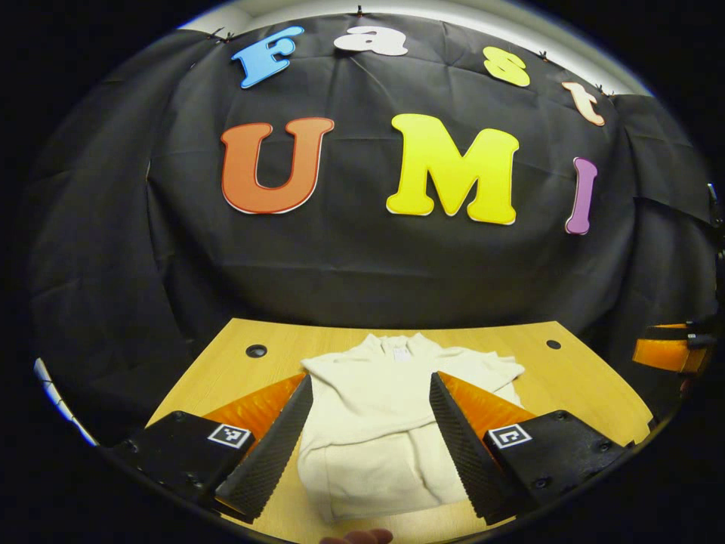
Estimate the real-world distance between the small pale tag at x=399, y=351 and point x=186, y=261.
It comes to 26.0 in.
Estimate the real-world distance between point x=347, y=350 and point x=253, y=268.
roughly 13.6 in
Work out how far point x=512, y=138 is from point x=470, y=368.
About 26.2 in apart.
How far into the scene is point x=512, y=138, counting from the camera?
Looks like 17.9 in.
I'm checking: point x=253, y=268 further than 39 in from the camera? Reply YES or NO.
NO
Distance of the small pale tag at x=399, y=351 from camera < 9.2 in? Reply YES or NO.
NO
